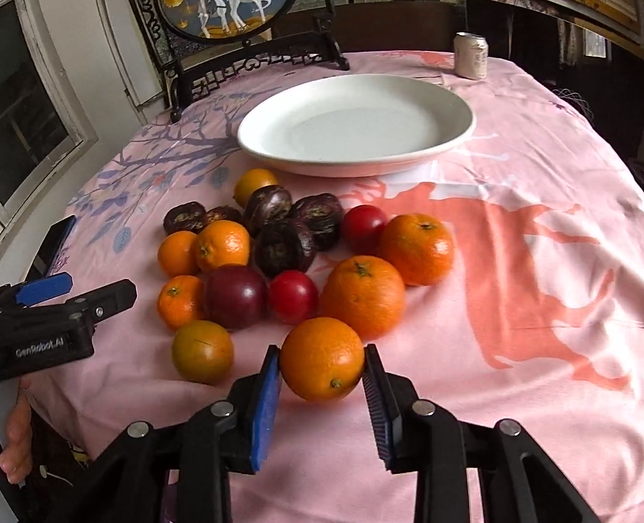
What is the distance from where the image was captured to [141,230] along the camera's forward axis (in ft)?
0.886

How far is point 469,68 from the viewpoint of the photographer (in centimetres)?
39.9

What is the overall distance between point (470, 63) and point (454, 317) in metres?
0.500

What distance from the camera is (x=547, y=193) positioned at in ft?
0.654

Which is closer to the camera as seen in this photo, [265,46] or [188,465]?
[188,465]

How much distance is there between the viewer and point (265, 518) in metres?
0.095

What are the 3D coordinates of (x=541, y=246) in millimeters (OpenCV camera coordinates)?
(155, -13, 165)

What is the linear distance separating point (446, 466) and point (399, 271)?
119mm

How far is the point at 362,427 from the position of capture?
0.397ft

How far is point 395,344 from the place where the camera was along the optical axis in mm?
151

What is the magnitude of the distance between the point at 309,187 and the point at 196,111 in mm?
443

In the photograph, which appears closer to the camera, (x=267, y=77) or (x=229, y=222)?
(x=229, y=222)

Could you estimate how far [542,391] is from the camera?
0.358ft

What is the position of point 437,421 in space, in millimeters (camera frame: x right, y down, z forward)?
(31, 42, 65)

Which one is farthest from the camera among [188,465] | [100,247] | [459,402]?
[100,247]

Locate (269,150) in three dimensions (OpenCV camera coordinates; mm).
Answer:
(-54, -116, 289)

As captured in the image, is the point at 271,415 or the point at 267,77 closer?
the point at 271,415

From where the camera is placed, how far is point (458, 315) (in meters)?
0.154

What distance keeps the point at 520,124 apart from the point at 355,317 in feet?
1.126

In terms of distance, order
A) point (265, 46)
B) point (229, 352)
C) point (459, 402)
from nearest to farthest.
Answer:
point (459, 402)
point (229, 352)
point (265, 46)

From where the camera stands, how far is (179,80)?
0.505m

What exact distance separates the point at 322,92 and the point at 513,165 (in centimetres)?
27.0

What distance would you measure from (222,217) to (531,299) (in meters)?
0.228
